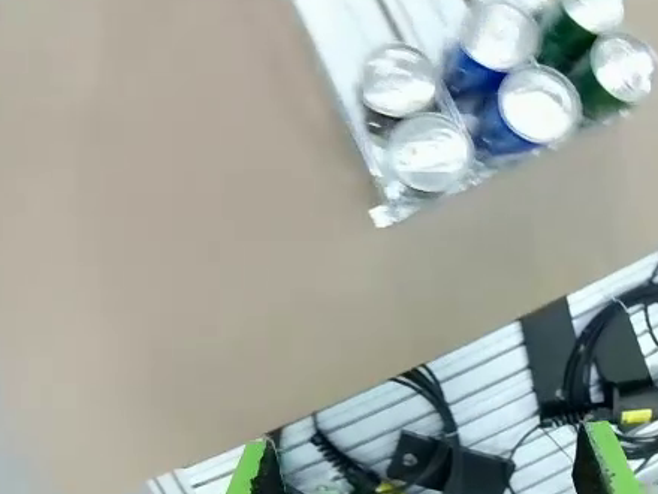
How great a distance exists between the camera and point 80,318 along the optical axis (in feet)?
1.649

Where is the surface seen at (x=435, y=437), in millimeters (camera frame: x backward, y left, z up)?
(-610, -125, -227)

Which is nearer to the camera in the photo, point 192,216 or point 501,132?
point 501,132

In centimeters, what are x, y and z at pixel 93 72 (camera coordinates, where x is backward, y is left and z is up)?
(-49.7, 24.0, 17.9)

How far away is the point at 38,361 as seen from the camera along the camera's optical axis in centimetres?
51.0

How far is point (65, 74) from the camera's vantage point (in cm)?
50.1

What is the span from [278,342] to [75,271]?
0.219 m

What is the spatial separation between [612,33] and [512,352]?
0.399m

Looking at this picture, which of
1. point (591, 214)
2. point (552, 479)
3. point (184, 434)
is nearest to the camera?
point (591, 214)

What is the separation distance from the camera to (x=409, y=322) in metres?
0.472

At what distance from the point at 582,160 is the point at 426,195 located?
6.29 inches

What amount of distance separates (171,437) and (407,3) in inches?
18.37

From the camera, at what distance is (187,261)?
490mm

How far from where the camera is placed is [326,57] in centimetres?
46.6

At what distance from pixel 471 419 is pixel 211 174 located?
1.340ft

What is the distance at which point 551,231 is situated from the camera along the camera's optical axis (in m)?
0.458

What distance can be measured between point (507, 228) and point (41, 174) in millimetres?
462

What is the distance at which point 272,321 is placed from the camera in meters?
0.483

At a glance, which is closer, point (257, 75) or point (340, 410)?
point (257, 75)

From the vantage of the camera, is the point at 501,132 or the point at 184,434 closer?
the point at 501,132

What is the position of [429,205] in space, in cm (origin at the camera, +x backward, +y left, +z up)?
(-46.7, -8.7, 3.7)

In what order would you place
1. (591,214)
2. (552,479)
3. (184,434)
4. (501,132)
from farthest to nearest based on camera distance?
1. (552,479)
2. (184,434)
3. (591,214)
4. (501,132)

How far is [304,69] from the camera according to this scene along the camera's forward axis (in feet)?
1.562
